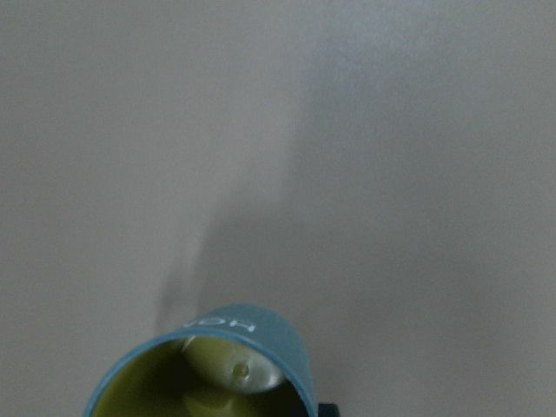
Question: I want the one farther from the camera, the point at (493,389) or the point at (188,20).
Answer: point at (188,20)

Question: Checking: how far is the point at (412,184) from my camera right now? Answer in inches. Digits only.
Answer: 10.8

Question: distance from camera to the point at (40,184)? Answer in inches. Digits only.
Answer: 11.3

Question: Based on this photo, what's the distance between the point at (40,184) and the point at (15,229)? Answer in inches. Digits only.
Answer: 1.4

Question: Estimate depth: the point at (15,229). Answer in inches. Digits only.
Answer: 11.2

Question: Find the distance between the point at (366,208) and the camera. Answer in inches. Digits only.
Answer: 10.8

